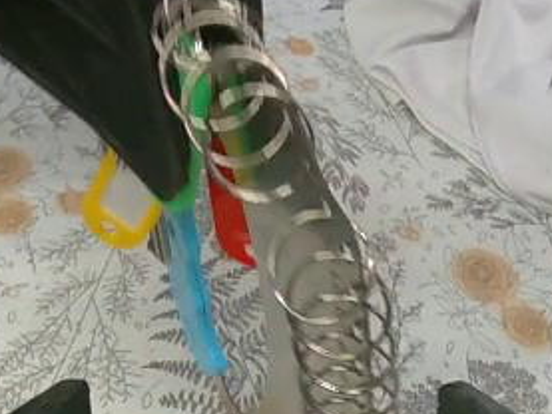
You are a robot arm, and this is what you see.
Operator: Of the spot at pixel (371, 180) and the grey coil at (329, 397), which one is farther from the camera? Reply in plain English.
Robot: That would be the spot at pixel (371, 180).
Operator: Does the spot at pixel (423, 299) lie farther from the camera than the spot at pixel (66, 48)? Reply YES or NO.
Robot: YES
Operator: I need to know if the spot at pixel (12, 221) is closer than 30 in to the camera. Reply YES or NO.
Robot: YES
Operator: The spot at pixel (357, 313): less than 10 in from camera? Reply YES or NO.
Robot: YES
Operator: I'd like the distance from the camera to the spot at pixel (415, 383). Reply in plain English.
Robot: It's 16.0 in away.
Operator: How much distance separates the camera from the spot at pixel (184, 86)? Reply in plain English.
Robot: Looks like 7.1 in.
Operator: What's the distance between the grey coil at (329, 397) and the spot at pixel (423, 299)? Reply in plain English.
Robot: Roughly 11.0 in in a straight line.
